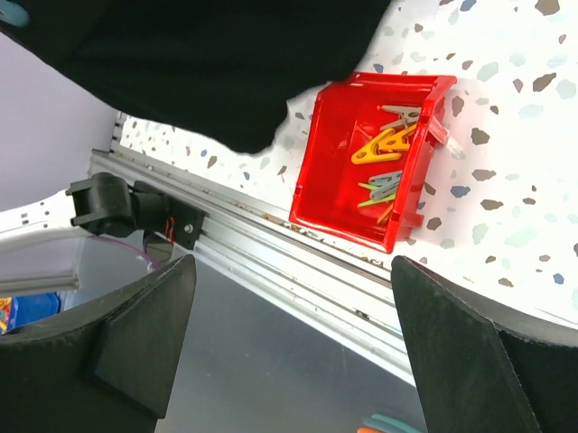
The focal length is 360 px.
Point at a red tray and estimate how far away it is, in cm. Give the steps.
Position in the image: (349, 116)
Endpoints: (309, 138), (428, 167)
Apparent size = sqrt((428 - 309)^2 + (167 - 138)^2) = 122 px
Actual size ≈ 12.6 cm
Depth = focal length * actual size / apparent size = 360 * 12.6 / 122 = 37.2 cm
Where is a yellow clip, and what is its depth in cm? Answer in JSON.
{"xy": [390, 140], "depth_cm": 38.8}
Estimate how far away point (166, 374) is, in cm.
11.6
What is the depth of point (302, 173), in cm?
37.7
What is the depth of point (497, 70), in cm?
34.4
